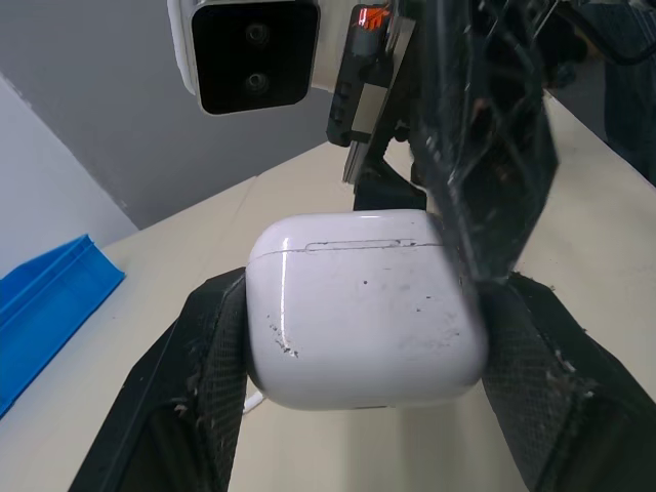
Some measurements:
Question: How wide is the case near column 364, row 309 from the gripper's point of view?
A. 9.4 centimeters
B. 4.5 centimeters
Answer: B. 4.5 centimeters

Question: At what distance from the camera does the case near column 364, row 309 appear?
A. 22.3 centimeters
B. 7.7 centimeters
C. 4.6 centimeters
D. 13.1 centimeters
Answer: B. 7.7 centimeters

